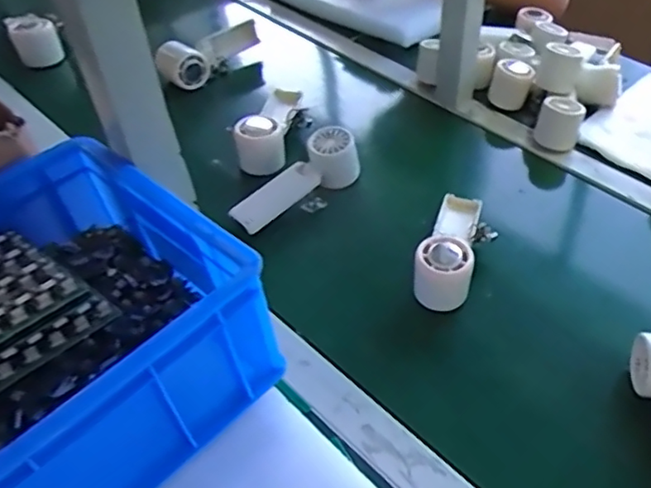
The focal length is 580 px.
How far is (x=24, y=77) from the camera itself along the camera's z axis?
3.337 ft

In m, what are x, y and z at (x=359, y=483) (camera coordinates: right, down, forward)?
(0.028, 0.172, 0.431)

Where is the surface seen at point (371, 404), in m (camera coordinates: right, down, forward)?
(0.044, 0.138, 0.511)

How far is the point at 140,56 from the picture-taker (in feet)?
1.571

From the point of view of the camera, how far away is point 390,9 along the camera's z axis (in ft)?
3.353

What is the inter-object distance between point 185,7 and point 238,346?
1.264m

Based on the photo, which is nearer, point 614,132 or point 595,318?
point 595,318

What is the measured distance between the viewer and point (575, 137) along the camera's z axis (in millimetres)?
732

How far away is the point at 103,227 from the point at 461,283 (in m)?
0.345

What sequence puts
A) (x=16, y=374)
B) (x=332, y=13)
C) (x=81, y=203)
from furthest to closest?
1. (x=332, y=13)
2. (x=81, y=203)
3. (x=16, y=374)

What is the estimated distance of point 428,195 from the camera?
86.7 cm

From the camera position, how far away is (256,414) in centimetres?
47.0

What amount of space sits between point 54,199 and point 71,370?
0.184 meters

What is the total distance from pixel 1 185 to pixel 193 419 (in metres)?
0.261

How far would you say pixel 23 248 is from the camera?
1.629ft

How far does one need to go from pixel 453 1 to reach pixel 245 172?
1.135 feet

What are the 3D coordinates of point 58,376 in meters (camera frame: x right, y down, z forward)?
(-0.177, 0.090, 0.444)

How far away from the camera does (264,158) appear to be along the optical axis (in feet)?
2.426

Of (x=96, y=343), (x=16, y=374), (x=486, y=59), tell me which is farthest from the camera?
(x=486, y=59)

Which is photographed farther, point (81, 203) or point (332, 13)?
point (332, 13)

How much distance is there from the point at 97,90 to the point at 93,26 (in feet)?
0.274

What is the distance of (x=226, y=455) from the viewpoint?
453mm

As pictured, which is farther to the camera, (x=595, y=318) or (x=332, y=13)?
(x=332, y=13)
